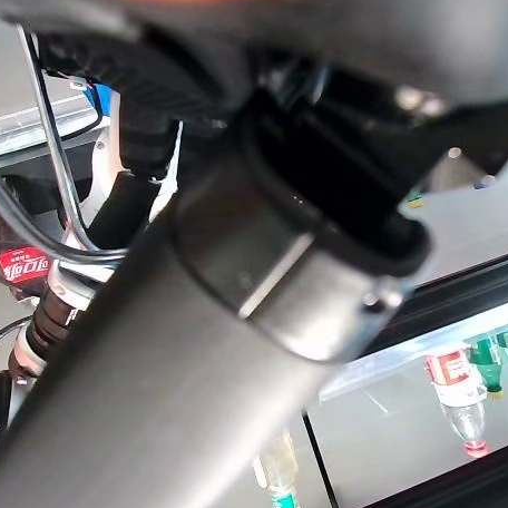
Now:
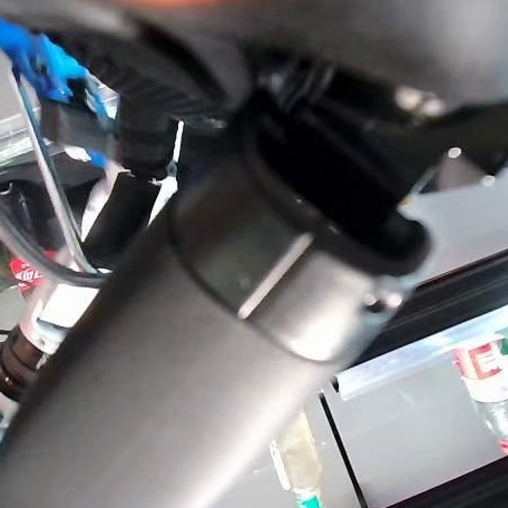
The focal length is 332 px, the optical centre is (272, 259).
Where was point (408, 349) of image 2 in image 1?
[383, 353]
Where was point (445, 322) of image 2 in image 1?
[418, 330]
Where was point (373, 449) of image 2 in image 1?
[347, 451]
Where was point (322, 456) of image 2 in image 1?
[298, 456]
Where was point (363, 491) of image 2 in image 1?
[335, 494]
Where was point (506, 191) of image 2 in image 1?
[480, 209]
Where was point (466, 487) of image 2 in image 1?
[433, 489]
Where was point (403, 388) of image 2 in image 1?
[378, 393]
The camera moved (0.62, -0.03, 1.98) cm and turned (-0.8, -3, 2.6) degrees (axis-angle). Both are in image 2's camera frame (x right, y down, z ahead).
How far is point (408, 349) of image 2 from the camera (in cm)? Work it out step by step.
Match in image 1: (383, 353)
Lens distortion: small
Without the rotation = (383, 353) rotated by (0.8, 3, -2.6) degrees = (406, 344)
Parallax in y = 344 - 349 = -5 px, too small to triangulate
Estimated depth ≈ 38.9 cm
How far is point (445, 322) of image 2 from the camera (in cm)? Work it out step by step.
Match in image 1: (418, 330)
Lens distortion: small
Without the rotation = (418, 330) rotated by (0.8, 3, -2.6) degrees = (442, 320)
Parallax in x = 442 - 445 = -3 px, too small to triangulate
Estimated depth ≈ 41.4 cm
